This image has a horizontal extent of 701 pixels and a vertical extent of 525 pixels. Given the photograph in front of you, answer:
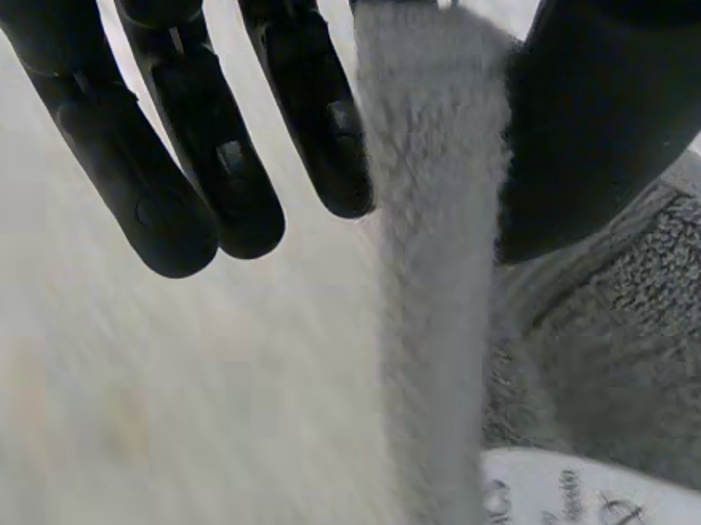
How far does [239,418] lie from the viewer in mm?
459

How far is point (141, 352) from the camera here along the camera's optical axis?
463 millimetres

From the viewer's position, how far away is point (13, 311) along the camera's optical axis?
0.453 m

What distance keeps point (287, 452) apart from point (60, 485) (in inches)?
6.01

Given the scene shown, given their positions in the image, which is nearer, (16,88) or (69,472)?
(69,472)

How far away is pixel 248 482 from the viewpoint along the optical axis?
441mm

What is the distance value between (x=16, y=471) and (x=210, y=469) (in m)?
0.125

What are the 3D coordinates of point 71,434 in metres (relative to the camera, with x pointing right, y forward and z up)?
(-0.191, 0.428, -0.118)

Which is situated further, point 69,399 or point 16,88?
point 16,88

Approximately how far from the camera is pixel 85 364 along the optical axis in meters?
0.450

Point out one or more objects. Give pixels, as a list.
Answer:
- towel [434,228]

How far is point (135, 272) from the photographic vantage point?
48.8cm

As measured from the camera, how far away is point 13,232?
1.565 ft

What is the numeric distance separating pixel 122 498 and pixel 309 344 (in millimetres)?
172

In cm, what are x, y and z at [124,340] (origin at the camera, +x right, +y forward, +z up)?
(-16.7, 46.4, -5.7)

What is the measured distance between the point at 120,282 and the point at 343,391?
0.190 metres

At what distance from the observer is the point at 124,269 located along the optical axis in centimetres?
48.7
